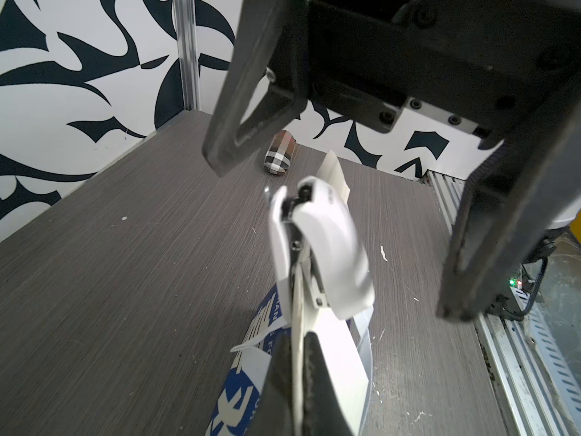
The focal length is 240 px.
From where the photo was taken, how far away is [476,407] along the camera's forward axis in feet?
1.051

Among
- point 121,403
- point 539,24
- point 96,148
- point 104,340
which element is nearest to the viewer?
point 539,24

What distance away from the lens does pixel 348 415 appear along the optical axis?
0.118 meters

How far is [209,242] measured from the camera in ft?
1.326

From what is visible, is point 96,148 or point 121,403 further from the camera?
point 96,148

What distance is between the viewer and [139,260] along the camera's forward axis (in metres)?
0.360

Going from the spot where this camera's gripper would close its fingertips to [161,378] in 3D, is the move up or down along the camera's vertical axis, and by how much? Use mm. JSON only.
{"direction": "down", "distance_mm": 118}

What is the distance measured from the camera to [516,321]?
41.9 centimetres

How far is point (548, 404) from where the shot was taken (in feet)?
1.115

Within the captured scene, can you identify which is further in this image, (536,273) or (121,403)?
(536,273)

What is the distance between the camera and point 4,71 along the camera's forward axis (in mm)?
307

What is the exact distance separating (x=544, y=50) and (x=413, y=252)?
46.2 centimetres

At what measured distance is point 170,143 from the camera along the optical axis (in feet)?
1.850

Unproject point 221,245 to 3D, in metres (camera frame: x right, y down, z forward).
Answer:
(-0.114, 0.041, 0.404)

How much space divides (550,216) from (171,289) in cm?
37.5

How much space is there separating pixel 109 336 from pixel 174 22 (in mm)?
630

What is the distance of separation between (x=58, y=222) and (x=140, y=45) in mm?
360

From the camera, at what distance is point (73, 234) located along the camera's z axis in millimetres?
366

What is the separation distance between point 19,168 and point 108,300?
0.765 feet

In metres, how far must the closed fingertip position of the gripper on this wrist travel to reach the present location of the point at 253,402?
0.081

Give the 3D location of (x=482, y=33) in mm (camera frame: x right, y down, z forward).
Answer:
(59, -53, 73)

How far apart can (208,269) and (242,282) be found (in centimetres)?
5.6

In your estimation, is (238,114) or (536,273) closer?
(238,114)

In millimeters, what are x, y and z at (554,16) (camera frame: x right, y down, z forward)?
(70, -50, 62)

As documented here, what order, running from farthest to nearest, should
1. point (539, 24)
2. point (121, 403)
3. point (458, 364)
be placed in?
point (458, 364) → point (121, 403) → point (539, 24)

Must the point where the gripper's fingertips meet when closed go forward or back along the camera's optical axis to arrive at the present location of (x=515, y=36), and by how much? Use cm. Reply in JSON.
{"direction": "back", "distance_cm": 2.8}

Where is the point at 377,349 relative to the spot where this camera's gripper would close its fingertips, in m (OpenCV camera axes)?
(0.121, 0.124, 0.247)
